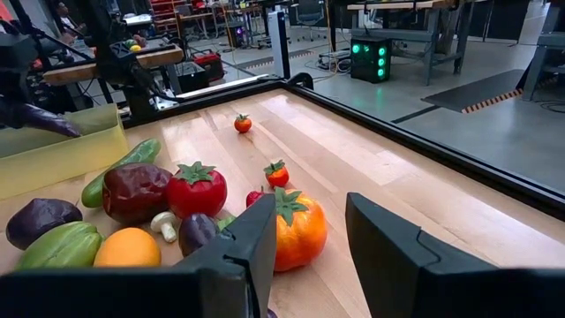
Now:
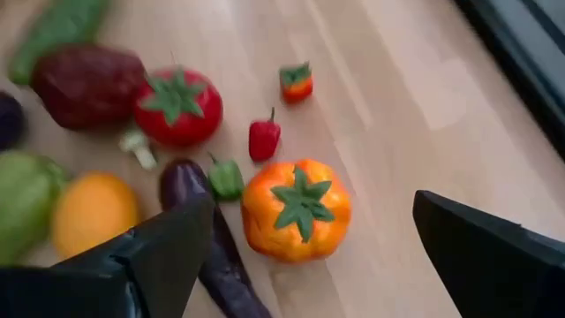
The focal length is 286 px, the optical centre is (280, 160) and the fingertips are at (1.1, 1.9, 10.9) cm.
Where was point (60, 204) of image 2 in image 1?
[102, 246]
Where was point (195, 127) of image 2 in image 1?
[207, 189]
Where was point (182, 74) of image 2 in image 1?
[199, 164]
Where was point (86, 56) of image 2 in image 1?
[142, 164]
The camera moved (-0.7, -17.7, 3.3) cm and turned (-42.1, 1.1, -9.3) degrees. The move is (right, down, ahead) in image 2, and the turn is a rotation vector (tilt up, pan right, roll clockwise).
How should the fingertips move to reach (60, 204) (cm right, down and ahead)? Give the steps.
In image 1: (102, 246)
Lens distortion: small
Without the rotation = (102, 246) rotated by (42.1, -1.1, 9.3) degrees = (82, -11)
Shift in y = -11 - 204 = -215 px
Pixels from centre = -11 - 160 = -171 px
Depth = (focal length * move down - pixels from centre * move ahead) / shift = (286 * (-17.7) - (-171) * 3.3) / (-215) = (-5062.2 - (-564.3)) / (-215) = -4497.9 / (-215) = 20.9 cm
Right of the camera: about -16.3 cm
Down from the camera: about 3.3 cm
Offset = (right, down, depth) - fingertips = (-16.3, 3.3, 20.9) - (1.1, 1.9, 10.9) = (-17.4, 1.4, 10.0) cm
Is that point where the fingertips would close? no
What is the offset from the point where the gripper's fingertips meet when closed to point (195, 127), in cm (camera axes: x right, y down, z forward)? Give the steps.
In image 1: (207, 189)
Lens distortion: small
Without the rotation = (207, 189) rotated by (42.1, -1.1, 9.3) degrees = (197, -68)
Shift in y = -68 - 127 = -195 px
Pixels from centre = -68 - 160 = -228 px
Depth = (focal length * move down - pixels from centre * move ahead) / shift = (286 * (-17.7) - (-228) * 3.3) / (-195) = (-5062.2 - (-752.4)) / (-195) = -4309.8 / (-195) = 22.1 cm
Right of the camera = (x - centre x) * depth / focal length = (195 - 280) * 22.1 / 286 = -6.6 cm
Down from the camera = (y - centre y) * depth / focal length = (127 - 160) * 22.1 / 286 = -2.6 cm
Offset = (right, down, depth) - fingertips = (-6.6, -2.6, 22.1) - (1.1, 1.9, 10.9) = (-7.7, -4.5, 11.2) cm
Is that point where the fingertips would close? no
